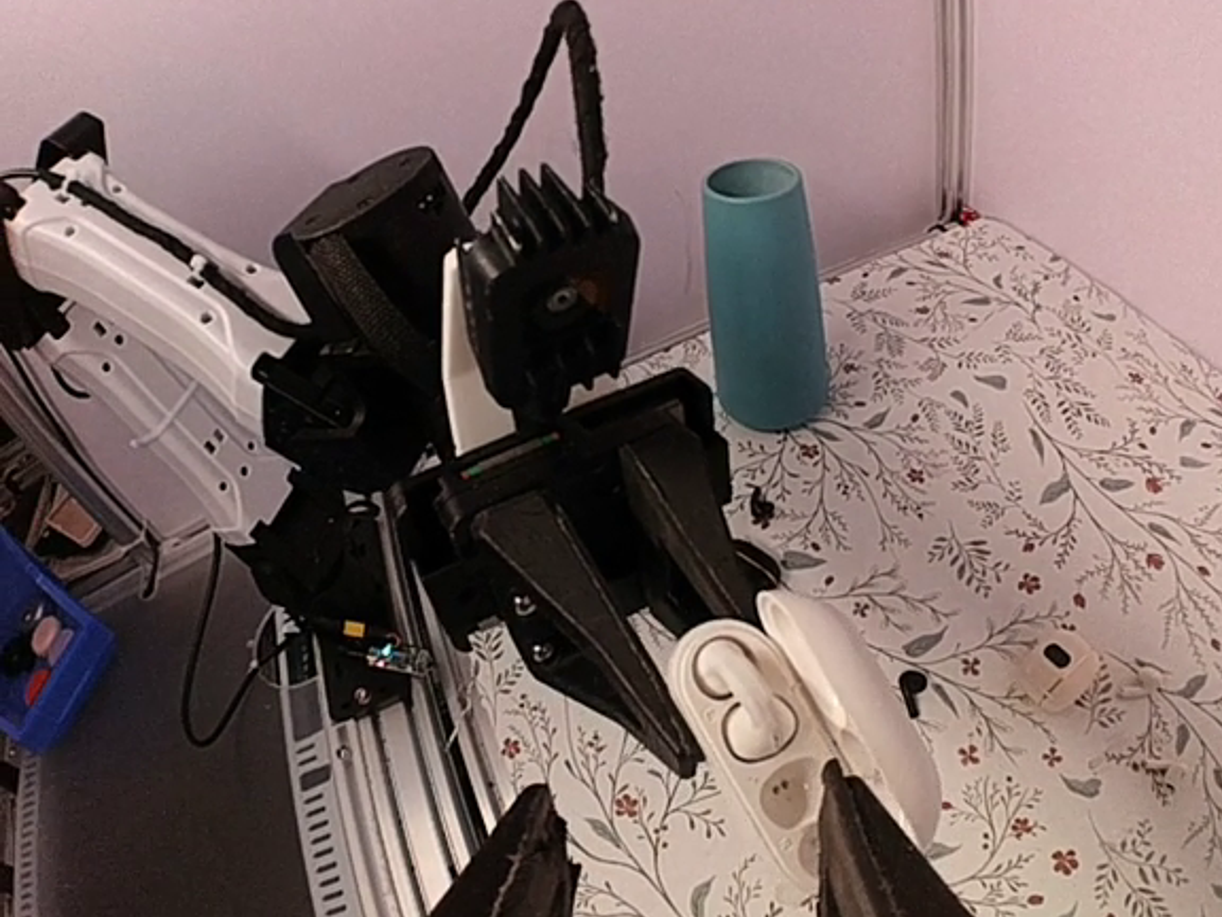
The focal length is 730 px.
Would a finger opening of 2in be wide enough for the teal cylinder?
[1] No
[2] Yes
[1] No
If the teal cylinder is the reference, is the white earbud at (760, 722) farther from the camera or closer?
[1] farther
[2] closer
[2] closer
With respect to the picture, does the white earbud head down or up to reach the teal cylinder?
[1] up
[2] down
[1] up
